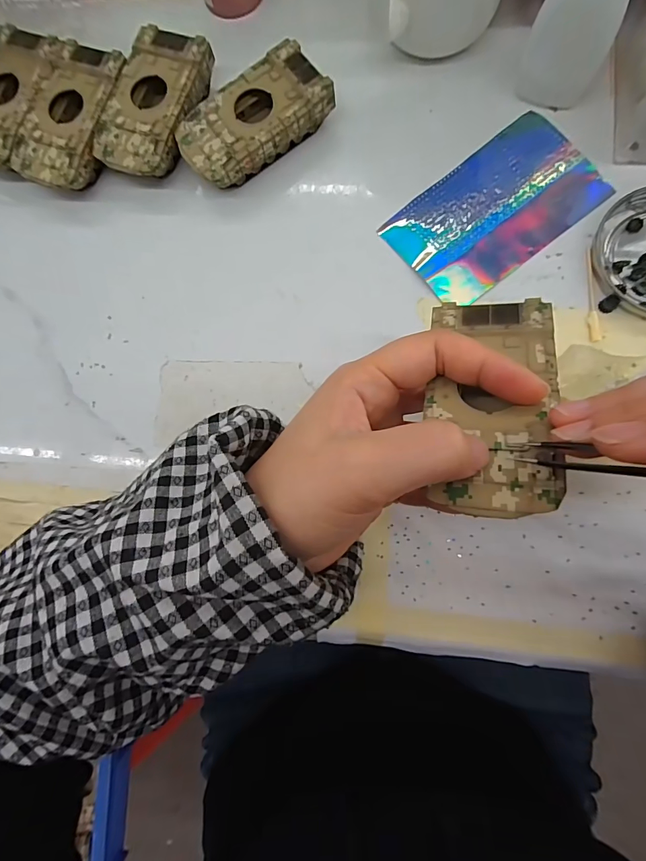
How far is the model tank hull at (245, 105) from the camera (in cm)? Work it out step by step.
Edges: (190, 167), (319, 71)
Actual size ≈ 10.4 cm
Apparent size = √((319 - 190)² + (167 - 71)²) = 161 px
Focal length ≈ 400 px
Depth = focal length × actual size / apparent size = 400 × 10.4 / 161 = 25.8 cm
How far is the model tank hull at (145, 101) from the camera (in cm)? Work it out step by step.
Edges: (185, 35), (124, 174)
Actual size ≈ 10.1 cm
Apparent size = √((185 - 124)² + (174 - 35)²) = 152 px
Depth = focal length × actual size / apparent size = 400 × 10.1 / 152 = 26.6 cm
